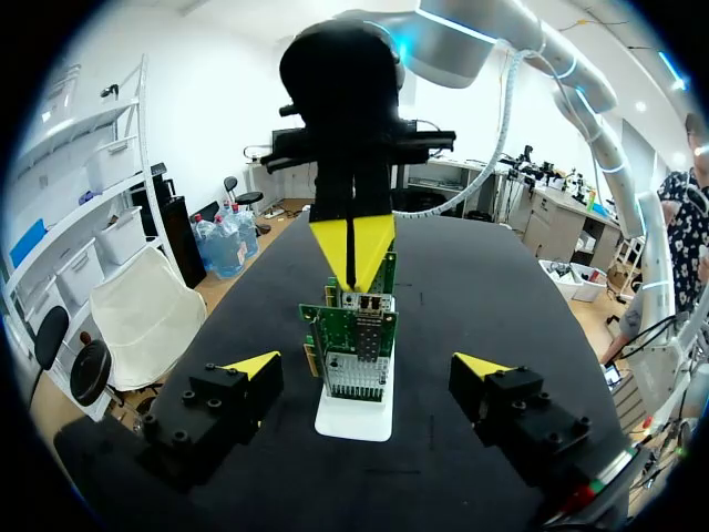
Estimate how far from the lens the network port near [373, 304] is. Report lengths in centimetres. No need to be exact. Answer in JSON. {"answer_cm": 14}
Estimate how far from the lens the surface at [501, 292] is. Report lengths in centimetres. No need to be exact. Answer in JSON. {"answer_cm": 40}
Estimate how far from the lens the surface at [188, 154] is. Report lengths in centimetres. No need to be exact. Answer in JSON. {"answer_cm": 152}
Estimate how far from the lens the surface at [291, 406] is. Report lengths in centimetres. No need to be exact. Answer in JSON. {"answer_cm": 22}
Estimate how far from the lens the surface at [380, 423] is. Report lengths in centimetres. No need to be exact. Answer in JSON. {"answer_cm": 21}
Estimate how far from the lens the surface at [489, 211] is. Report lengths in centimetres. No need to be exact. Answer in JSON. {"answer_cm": 247}
